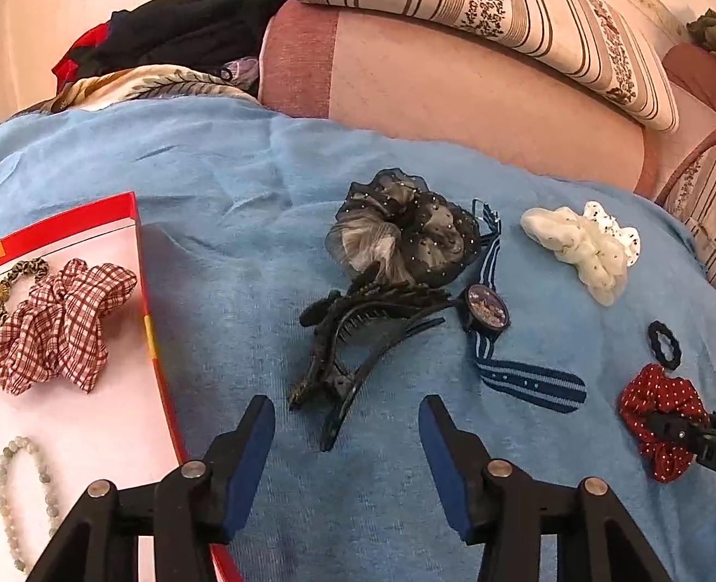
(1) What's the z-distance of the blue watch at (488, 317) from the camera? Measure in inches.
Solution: ~8.3 in
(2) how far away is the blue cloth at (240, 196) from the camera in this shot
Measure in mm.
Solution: ~252 mm
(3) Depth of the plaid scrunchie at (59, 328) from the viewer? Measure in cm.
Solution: ~11.6 cm
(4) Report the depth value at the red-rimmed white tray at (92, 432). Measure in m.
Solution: ~0.111 m
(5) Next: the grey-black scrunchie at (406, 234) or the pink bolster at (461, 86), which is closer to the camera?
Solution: the grey-black scrunchie
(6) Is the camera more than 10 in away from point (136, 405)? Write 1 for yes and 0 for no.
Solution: 0
